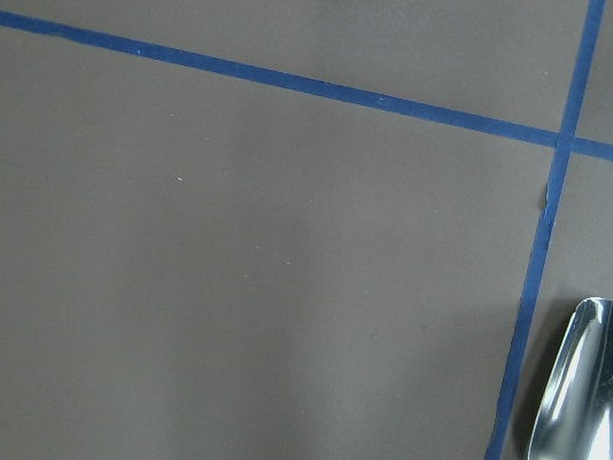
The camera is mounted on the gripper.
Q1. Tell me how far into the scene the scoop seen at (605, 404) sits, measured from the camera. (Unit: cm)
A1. 32.5 cm

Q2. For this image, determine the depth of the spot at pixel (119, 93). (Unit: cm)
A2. 35.5 cm

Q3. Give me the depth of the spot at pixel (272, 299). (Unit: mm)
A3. 352 mm

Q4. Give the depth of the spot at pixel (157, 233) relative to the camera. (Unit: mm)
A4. 355 mm

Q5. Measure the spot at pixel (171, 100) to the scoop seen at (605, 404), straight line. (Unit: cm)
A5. 33.7 cm

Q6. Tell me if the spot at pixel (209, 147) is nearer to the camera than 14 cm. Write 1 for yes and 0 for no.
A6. 0

